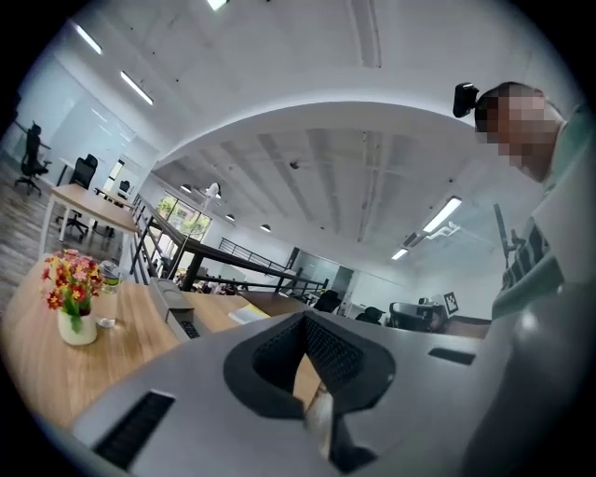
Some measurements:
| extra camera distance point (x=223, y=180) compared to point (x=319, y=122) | 4.7 m |
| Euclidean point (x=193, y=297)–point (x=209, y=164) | 6.1 m |
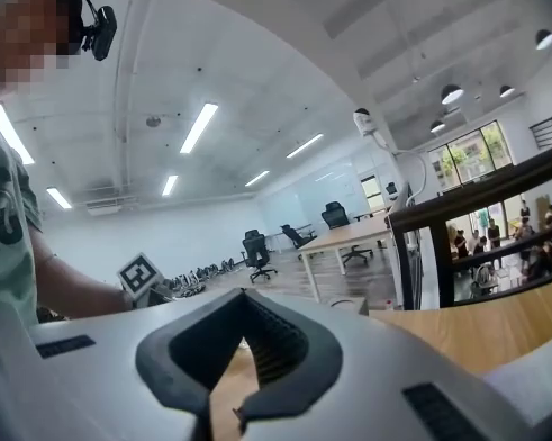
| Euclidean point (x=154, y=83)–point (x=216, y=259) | 5.1 m |
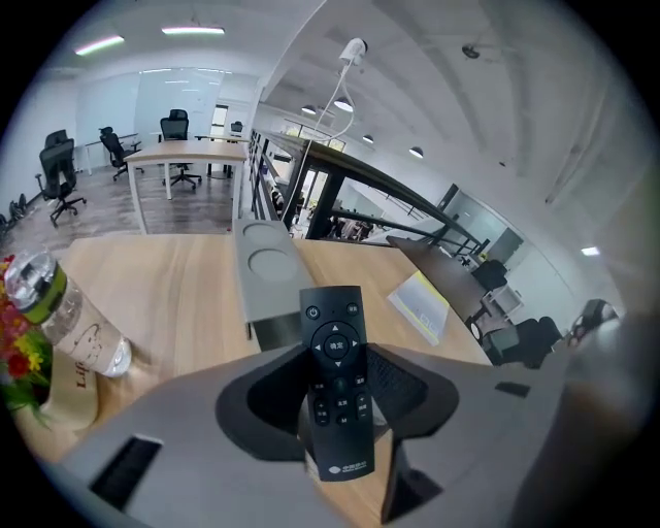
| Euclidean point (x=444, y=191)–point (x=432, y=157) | 1.4 m |
